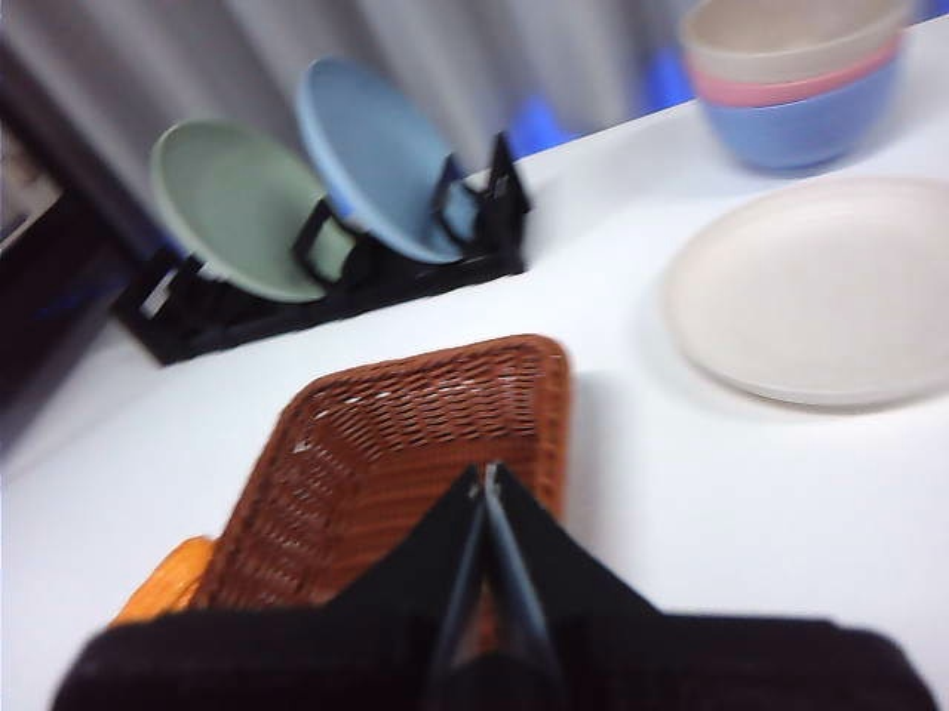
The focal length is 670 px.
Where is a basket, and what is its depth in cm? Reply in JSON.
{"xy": [364, 451], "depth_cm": 46.1}
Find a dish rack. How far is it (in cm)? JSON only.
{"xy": [186, 314], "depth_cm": 67.9}
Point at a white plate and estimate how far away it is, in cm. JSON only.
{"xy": [808, 296], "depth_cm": 42.7}
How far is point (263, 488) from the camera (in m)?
0.40
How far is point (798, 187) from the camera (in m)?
0.48
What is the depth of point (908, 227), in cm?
43.4
